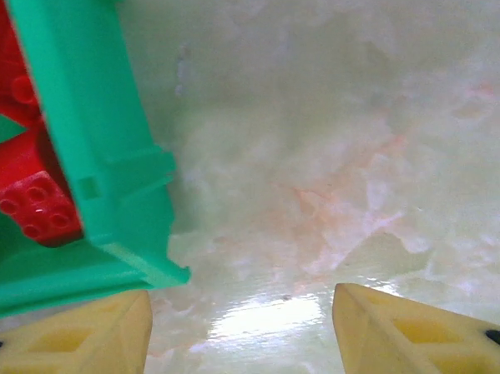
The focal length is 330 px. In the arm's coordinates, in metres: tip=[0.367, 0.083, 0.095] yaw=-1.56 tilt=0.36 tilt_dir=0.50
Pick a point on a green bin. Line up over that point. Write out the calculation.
Green bin: at (83, 133)
Going straight down, the gripper lands at: (266, 224)
Gap right in the picture ≈ -0.047 m
Gap up in the picture ≈ 0.050 m
Picture right, in the arm's axes = (cos(yaw), sin(yaw)) = (cos(-1.56), sin(-1.56)) = (0.011, -1.000)
Picture up, in the arm's axes = (-sin(yaw), cos(yaw)) = (1.000, 0.011)
Move = gap right × picture right + gap up × picture up = -0.047 × (0.011, -1.000) + 0.050 × (1.000, 0.011) = (0.049, 0.048) m
New position = tip + move = (0.367, 0.083) + (0.049, 0.048) = (0.416, 0.131) m
Distance to move = √(0.049² + 0.048²) = 0.069 m
Already lined up (within 0.02 m)? 0.069 ≥ 0.02, so no
